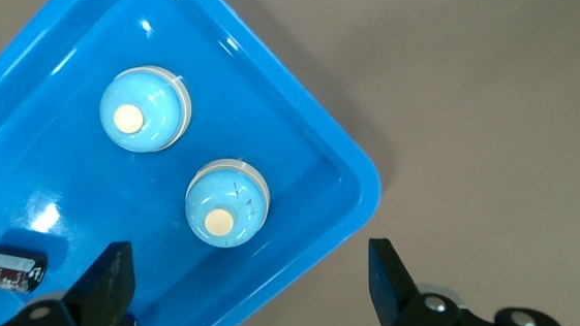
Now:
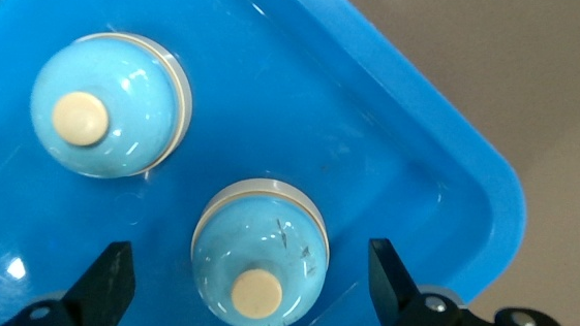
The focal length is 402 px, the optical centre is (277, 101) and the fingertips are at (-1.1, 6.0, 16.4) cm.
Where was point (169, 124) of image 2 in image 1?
[176, 122]
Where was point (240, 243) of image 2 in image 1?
[212, 194]
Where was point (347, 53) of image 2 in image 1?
[279, 91]
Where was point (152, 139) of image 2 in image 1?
[166, 131]
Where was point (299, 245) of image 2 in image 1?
[245, 197]
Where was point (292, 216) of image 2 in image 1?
[243, 181]
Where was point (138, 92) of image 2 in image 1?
[159, 104]
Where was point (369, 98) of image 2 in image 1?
[295, 117]
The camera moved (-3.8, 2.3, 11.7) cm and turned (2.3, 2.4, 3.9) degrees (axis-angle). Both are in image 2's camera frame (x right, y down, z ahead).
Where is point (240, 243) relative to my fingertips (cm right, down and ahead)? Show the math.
Same point in image 1: (212, 194)
Lens distortion: small
With the camera's turn undone = (212, 194) rotated by (-2.3, -2.4, -3.9) degrees = (201, 217)
Disparity in x = 201 - 240 = -39 px
Pixels from centre = 201 - 277 = -76 px
Depth = (focal length * move right - pixels from centre * move ahead) / disparity = (402 * (-3.8) - (-76) * 11.7) / (-39) = (-1527.6 - (-889.2)) / (-39) = -638.4 / (-39) = 16.4 cm
Right of the camera = (x - centre x) * depth / focal length = (240 - 277) * 16.4 / 402 = -1.5 cm
Down from the camera = (y - centre y) * depth / focal length = (243 - 101) * 16.4 / 402 = 5.8 cm
From the fingertips = (right, down, depth) - fingertips = (-1.5, 5.8, 16.4) - (-1.1, 6.0, 16.4) = (-0.4, -0.2, 0.0) cm
Between the fingers? yes
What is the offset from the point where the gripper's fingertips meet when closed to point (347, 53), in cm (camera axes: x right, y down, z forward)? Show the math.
Same point in image 1: (279, 91)
Lens distortion: small
With the camera's turn undone = (279, 91) rotated by (-2.3, -2.4, -3.9) degrees = (262, 108)
Disparity in x = 262 - 347 = -85 px
Pixels from centre = 262 - 277 = -15 px
Depth = (focal length * move right - pixels from centre * move ahead) / disparity = (402 * (-3.8) - (-15) * 11.7) / (-85) = (-1527.6 - (-175.5)) / (-85) = -1352.1 / (-85) = 15.9 cm
Right of the camera = (x - centre x) * depth / focal length = (347 - 277) * 15.9 / 402 = 2.8 cm
Down from the camera = (y - centre y) * depth / focal length = (53 - 101) * 15.9 / 402 = -1.9 cm
From the fingertips = (right, down, depth) - fingertips = (2.8, -1.9, 15.9) - (-1.1, 6.0, 16.4) = (3.9, -7.9, -0.5) cm
Between the fingers? no
